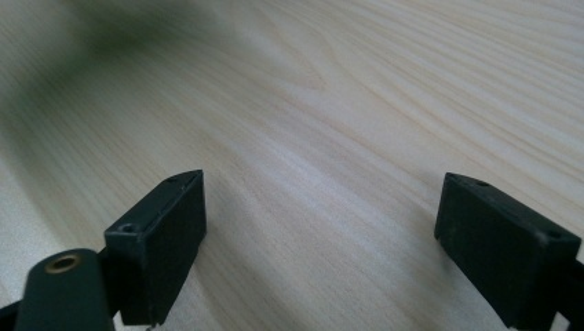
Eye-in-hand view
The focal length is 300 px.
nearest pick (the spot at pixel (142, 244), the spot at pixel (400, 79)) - The spot at pixel (142, 244)
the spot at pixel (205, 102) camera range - 13.0 cm
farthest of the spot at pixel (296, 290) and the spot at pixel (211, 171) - The spot at pixel (211, 171)
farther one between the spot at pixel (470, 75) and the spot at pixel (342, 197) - The spot at pixel (470, 75)
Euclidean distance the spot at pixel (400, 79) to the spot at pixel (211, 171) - 9.3 cm
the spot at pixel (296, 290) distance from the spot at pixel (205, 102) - 8.5 cm
